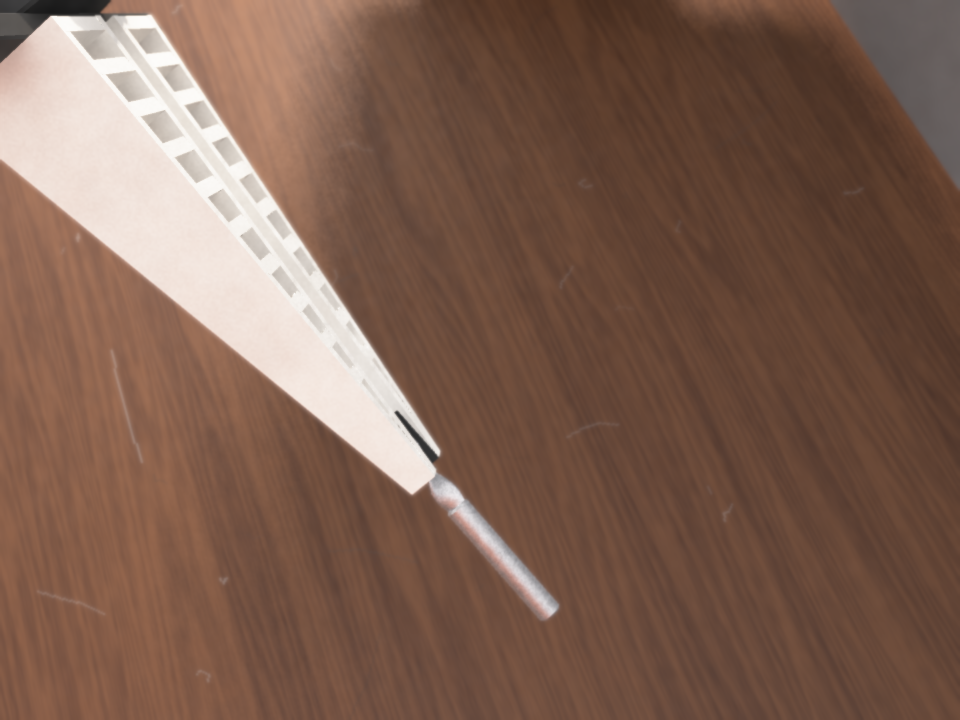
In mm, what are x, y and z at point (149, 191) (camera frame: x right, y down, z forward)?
(-63, -32, 290)

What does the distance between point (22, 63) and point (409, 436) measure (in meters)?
0.108

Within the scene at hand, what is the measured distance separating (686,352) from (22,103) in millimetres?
333

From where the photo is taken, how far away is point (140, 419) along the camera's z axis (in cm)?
55.4

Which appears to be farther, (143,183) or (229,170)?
(229,170)

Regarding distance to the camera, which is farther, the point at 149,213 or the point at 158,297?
the point at 158,297

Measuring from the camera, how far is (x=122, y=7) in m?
0.669

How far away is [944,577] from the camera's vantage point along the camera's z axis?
0.518 metres

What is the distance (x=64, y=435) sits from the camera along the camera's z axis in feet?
1.805

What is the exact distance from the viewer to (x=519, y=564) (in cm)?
33.3

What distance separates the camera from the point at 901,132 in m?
0.627

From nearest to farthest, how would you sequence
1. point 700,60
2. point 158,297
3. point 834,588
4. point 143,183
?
1. point 143,183
2. point 834,588
3. point 158,297
4. point 700,60

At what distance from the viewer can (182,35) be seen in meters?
0.659

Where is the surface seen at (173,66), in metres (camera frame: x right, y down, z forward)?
(-0.069, -0.066, 0.340)

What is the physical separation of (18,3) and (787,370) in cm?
35.1

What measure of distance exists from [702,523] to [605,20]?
9.69 inches

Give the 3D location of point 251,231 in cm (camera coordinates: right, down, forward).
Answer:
(-4.7, -2.6, 31.2)

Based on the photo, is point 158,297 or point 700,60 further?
point 700,60

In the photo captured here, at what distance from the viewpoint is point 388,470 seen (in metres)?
0.319

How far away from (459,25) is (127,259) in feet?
1.286

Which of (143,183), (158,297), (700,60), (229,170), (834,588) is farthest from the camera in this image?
(700,60)

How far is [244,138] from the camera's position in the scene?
0.627 m
